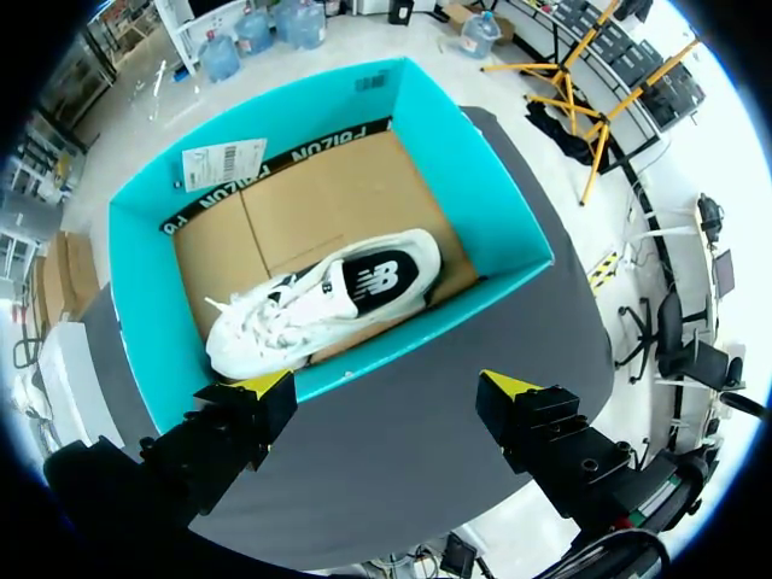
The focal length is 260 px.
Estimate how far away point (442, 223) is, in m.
0.343
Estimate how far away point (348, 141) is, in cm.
34.4
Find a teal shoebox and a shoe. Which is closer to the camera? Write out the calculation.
Teal shoebox: at (390, 95), depth: about 27.4 cm
Shoe: at (274, 326), depth: about 22.4 cm
Comparison: 22.4 < 27.4
Closer: shoe
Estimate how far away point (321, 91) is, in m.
0.221
